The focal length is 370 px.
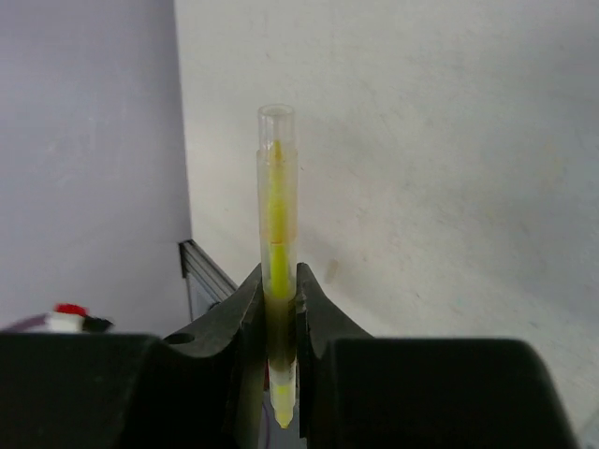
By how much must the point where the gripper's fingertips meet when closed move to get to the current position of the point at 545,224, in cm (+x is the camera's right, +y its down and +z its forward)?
(16.4, -2.0, 8.4)

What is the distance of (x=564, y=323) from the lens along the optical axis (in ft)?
0.79

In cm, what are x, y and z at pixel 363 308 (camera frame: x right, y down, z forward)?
(6.9, 8.5, 39.7)

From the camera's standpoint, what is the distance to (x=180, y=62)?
2.018 ft

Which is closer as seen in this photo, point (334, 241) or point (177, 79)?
point (334, 241)

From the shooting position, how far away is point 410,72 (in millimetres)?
283

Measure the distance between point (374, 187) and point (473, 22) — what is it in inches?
5.82

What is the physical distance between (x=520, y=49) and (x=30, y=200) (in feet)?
2.31

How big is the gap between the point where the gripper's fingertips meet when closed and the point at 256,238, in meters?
0.41

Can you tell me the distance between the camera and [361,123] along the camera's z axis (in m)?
0.33

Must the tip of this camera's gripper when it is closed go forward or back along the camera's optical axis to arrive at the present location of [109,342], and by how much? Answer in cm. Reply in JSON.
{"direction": "back", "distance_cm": 11.5}

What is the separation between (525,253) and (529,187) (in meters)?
0.05

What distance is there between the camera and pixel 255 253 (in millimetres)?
564

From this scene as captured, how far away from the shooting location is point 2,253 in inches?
24.17

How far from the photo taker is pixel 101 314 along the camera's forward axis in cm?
77.8

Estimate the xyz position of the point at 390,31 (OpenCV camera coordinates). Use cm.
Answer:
(7.2, -15.7, 28.7)

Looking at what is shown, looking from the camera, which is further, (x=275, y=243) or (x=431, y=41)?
(x=431, y=41)

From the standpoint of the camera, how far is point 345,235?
390 mm

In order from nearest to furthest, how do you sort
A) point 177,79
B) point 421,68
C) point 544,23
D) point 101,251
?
1. point 544,23
2. point 421,68
3. point 177,79
4. point 101,251

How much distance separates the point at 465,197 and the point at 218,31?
15.78 inches

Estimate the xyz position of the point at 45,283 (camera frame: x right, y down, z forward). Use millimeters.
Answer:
(-476, 101, 679)

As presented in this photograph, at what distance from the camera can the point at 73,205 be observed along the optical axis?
65.1cm

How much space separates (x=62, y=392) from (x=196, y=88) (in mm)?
627

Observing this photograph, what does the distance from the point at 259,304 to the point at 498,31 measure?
234mm

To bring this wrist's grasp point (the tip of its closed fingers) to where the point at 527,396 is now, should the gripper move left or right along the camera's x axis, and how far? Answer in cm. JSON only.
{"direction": "right", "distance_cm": 2.6}

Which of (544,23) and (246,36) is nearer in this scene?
(544,23)

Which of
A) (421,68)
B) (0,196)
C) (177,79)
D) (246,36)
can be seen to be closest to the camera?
(421,68)
